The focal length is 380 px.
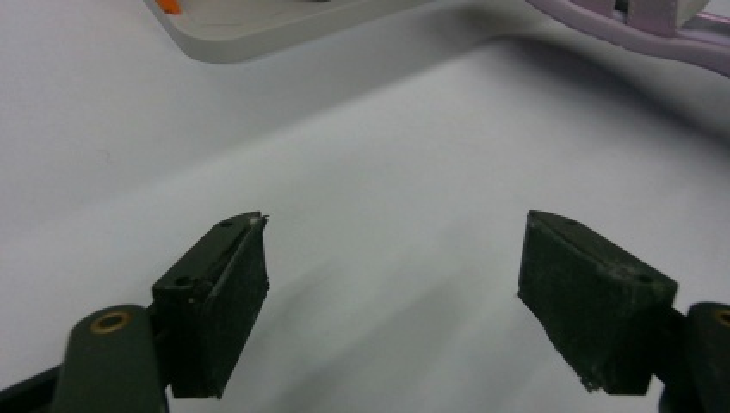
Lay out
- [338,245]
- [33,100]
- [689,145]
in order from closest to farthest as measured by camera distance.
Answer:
1. [338,245]
2. [33,100]
3. [689,145]

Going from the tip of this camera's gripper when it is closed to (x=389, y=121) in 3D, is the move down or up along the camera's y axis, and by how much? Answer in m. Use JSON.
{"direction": "up", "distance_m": 0.046}

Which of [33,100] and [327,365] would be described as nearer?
[327,365]

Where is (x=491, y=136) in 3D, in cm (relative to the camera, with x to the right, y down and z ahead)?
(5.7, -3.2, 16.9)

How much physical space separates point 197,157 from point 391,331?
97mm

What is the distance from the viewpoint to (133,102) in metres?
0.156

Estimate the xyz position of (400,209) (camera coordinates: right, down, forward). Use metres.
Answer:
(0.013, 0.001, 0.141)

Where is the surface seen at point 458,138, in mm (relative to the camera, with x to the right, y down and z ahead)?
(42, -30, 166)

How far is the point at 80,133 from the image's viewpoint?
14.4 centimetres

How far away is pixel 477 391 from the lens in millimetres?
108

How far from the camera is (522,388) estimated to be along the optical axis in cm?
11.0

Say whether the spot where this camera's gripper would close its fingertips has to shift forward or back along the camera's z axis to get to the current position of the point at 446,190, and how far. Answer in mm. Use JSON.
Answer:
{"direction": "forward", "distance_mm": 35}

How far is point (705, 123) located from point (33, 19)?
0.341m

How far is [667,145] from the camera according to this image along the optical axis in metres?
0.181

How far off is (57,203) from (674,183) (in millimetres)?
247

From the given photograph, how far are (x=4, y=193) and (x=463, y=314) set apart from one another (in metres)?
0.159

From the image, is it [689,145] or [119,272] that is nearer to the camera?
[119,272]

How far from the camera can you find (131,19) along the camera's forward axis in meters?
0.188

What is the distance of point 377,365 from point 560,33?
0.227 m

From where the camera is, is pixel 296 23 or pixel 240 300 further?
pixel 296 23

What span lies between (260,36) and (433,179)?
10.8 cm

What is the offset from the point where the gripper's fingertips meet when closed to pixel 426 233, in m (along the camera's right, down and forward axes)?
(0.013, 0.002, 0.023)

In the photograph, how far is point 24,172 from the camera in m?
0.131

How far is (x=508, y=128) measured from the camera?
0.571ft

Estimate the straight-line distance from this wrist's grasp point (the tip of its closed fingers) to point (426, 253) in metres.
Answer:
0.024

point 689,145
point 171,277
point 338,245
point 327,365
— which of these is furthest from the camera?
point 689,145

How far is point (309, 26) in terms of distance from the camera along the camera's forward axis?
7.46 inches
